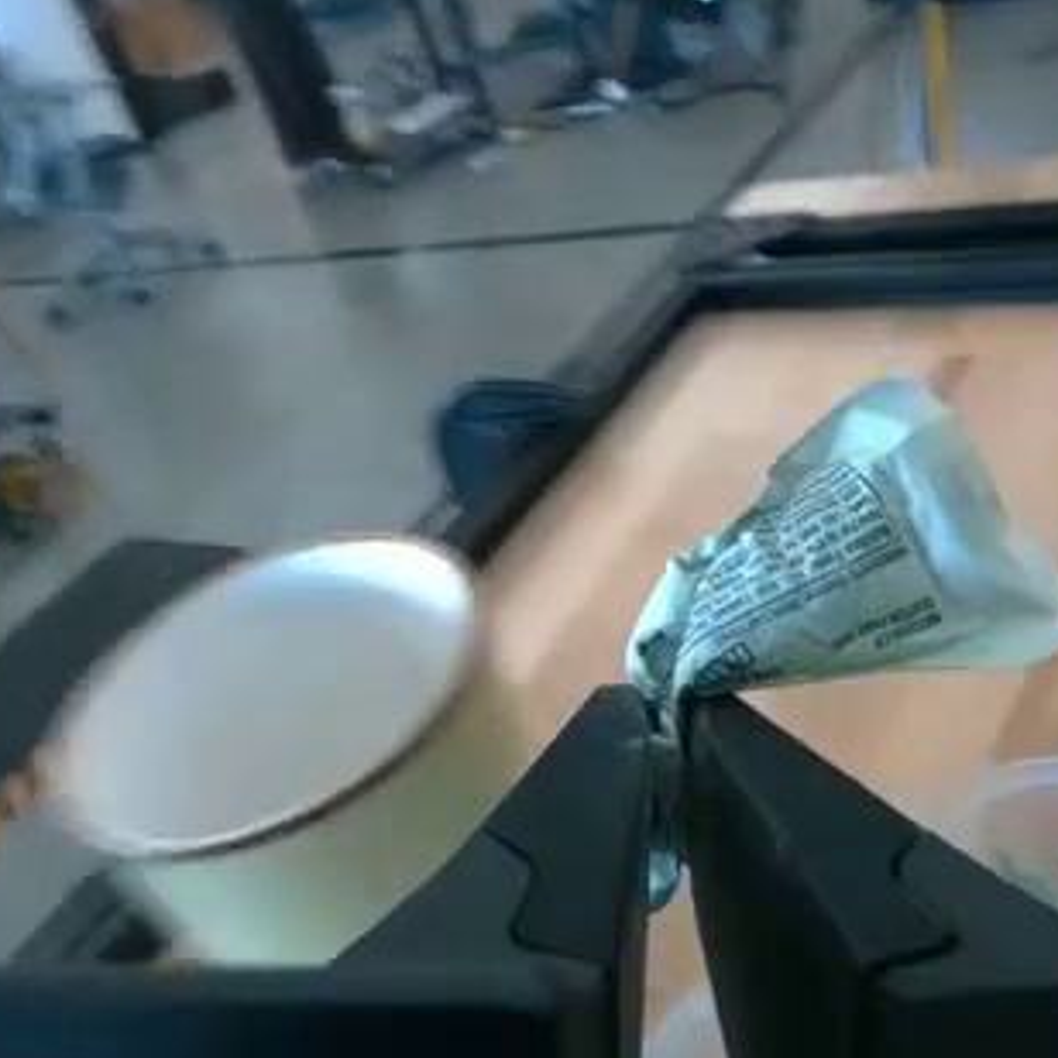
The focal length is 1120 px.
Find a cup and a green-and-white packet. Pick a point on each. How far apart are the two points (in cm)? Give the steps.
Cup: pixel (286, 736), depth ~ 21.8 cm
Green-and-white packet: pixel (874, 571), depth ~ 9.6 cm
Difference in the image plane ~ 8.9 cm
Depth difference = 21.8 - 9.6 = 12.2 cm
Total distance = sqrt(difference in the image plane**2 + depth difference**2) = sqrt(8.9**2 + 12.2**2) = 15.1 cm
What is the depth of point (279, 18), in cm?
381.2
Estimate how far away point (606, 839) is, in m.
0.073
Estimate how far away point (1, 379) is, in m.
3.184
